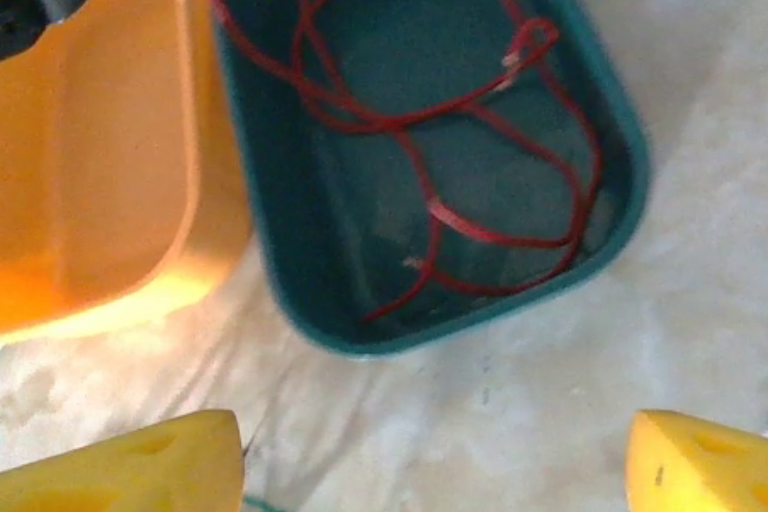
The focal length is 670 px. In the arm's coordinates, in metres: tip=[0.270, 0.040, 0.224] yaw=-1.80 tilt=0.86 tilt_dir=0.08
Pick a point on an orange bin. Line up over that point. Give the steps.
Orange bin: at (96, 216)
Going straight down, the gripper lands at: (597, 439)
Offset right in the picture ≈ -0.286 m
Offset up in the picture ≈ 0.125 m
Picture right, in the arm's axes = (cos(yaw), sin(yaw)) = (cos(-1.80), sin(-1.80)) = (-0.227, -0.974)
Picture up, in the arm's axes = (-sin(yaw), cos(yaw)) = (0.974, -0.227)
Move = offset right * picture right + offset up * picture up = -0.286 * (-0.227, -0.974) + 0.125 * (0.974, -0.227) = (0.187, 0.250) m
Goal = tip + move = (0.270, 0.040) + (0.187, 0.250) = (0.457, 0.290) m
Distance to move = sqrt(0.187^2 + 0.250^2) = 0.312 m
Already lined up (within 0.02 m)? 0.312 >= 0.02, so no
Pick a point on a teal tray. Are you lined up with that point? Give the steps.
Teal tray: at (420, 31)
Going straight down, the gripper lands at: (597, 439)
Offset right in the picture ≈ -0.077 m
Offset up in the picture ≈ 0.211 m
Picture right, in the arm's axes = (cos(yaw), sin(yaw)) = (cos(-1.80), sin(-1.80)) = (-0.227, -0.974)
Picture up, in the arm's axes = (-sin(yaw), cos(yaw)) = (0.974, -0.227)
Move = offset right * picture right + offset up * picture up = -0.077 * (-0.227, -0.974) + 0.211 * (0.974, -0.227) = (0.223, 0.027) m
Goal = tip + move = (0.270, 0.040) + (0.223, 0.027) = (0.493, 0.067) m
Distance to move = sqrt(0.223^2 + 0.027^2) = 0.225 m
Lined up (within 0.02 m)? 0.225 >= 0.02, so no
